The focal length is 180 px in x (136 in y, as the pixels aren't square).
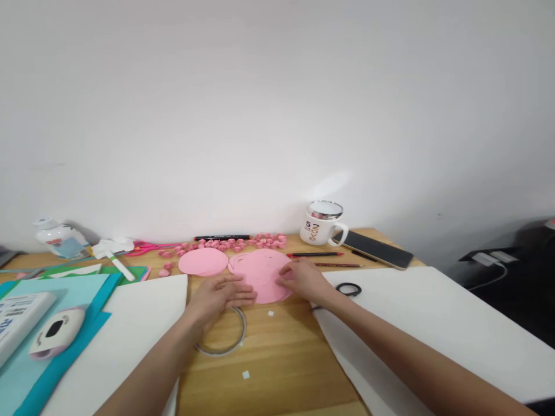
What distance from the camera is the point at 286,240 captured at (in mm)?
492

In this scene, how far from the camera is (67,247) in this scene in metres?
0.313

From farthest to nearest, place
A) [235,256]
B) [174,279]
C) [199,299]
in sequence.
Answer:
[235,256]
[174,279]
[199,299]

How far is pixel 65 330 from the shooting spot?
206 mm

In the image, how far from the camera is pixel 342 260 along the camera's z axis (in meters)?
0.451

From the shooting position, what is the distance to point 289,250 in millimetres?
464

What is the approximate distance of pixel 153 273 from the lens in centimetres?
34.9

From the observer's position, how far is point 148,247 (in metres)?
0.407

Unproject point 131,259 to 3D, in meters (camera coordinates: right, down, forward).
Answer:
(-0.341, 0.162, 0.374)

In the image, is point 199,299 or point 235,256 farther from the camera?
point 235,256

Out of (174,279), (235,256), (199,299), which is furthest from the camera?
(235,256)

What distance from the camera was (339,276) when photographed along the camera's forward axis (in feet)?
1.315

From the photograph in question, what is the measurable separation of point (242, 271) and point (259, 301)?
0.081 m

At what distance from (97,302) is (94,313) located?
2.1 cm

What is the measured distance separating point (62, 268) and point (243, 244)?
399 mm

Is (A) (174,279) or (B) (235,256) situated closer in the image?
(A) (174,279)

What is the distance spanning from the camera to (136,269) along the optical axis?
34.7cm

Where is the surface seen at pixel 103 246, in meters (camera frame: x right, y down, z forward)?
(-0.406, 0.121, 0.364)

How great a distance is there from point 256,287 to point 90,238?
0.419m

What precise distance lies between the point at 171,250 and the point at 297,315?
1.048ft

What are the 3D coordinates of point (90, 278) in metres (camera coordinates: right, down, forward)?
(-0.368, 0.187, 0.301)

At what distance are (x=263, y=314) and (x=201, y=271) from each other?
0.161 meters
